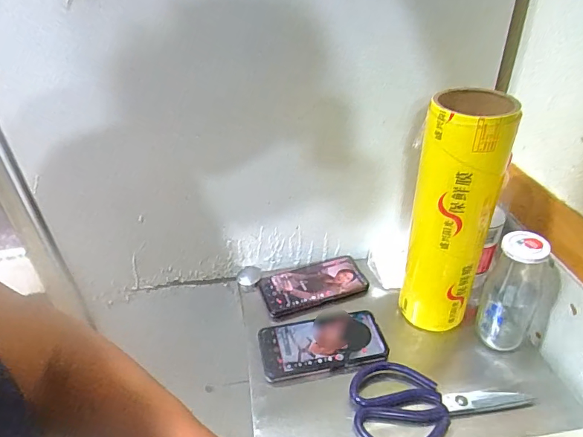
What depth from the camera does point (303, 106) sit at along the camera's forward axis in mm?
541

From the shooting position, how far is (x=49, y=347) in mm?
291

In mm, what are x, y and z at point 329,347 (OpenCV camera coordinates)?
(50, 171, 559)

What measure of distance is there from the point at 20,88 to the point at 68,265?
280 mm

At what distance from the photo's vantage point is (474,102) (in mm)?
449

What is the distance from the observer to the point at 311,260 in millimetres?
708

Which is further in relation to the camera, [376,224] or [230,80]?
[376,224]

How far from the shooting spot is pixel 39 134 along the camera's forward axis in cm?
52.0

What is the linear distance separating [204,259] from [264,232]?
10.5 cm

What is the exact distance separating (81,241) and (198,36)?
0.350 meters

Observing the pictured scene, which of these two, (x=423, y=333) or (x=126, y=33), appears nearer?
(x=126, y=33)

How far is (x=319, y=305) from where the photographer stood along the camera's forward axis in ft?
2.063

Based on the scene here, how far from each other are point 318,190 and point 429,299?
0.222m

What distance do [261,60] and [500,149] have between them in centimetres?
28.0

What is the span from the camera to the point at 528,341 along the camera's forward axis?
0.565m

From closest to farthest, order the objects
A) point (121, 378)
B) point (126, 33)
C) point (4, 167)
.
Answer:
point (121, 378)
point (126, 33)
point (4, 167)

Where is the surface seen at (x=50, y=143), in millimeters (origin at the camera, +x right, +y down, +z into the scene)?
(-302, -95, 528)

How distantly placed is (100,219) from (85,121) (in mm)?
153

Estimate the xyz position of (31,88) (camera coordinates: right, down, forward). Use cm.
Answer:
(-30.0, -15.0, 48.6)

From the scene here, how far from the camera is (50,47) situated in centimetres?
46.4

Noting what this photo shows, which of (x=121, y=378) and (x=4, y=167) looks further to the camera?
(x=4, y=167)

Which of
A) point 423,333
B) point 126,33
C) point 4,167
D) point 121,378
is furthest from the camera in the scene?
point 423,333

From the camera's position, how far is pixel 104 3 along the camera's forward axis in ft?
1.469
